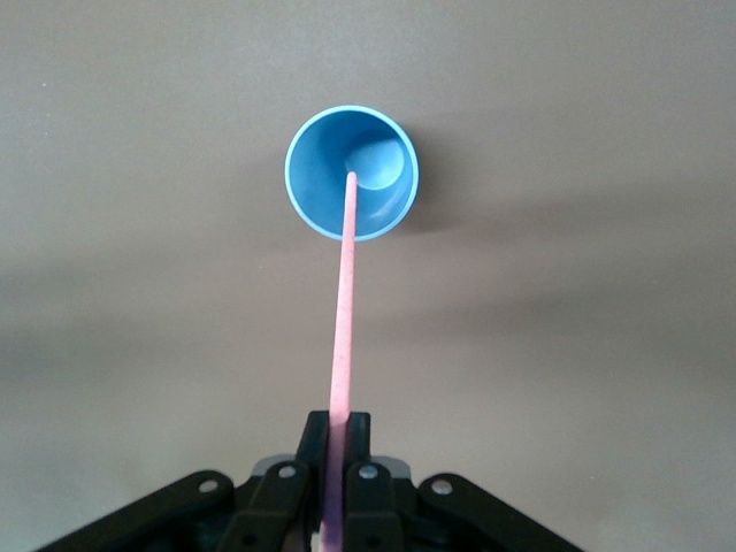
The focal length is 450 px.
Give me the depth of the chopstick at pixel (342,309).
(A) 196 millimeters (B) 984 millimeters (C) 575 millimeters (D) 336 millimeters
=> (A)
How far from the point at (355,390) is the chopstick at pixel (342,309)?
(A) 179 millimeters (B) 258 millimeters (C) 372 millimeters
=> (B)
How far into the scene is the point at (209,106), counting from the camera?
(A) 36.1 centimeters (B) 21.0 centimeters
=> (A)
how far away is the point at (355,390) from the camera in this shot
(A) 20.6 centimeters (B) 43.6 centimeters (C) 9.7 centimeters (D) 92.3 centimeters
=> (B)
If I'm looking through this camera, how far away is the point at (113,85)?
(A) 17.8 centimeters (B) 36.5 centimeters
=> (B)
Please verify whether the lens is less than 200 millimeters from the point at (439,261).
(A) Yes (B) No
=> (B)
